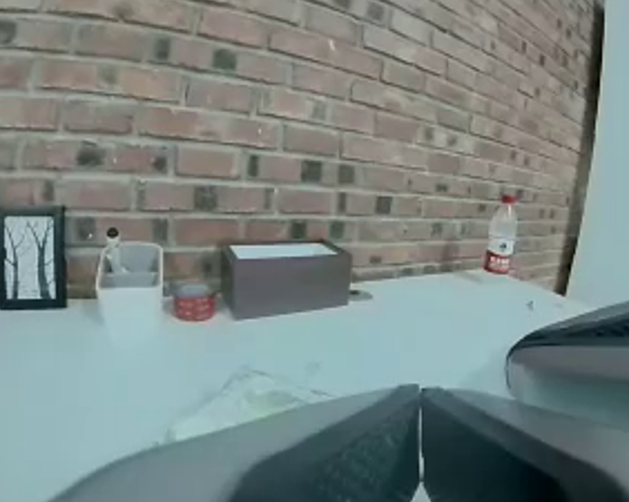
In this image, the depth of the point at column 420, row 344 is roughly 0.47 meters.
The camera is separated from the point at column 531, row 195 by 0.93 meters.
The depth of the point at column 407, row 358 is 0.44 meters.
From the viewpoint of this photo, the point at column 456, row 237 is 0.83 meters away.
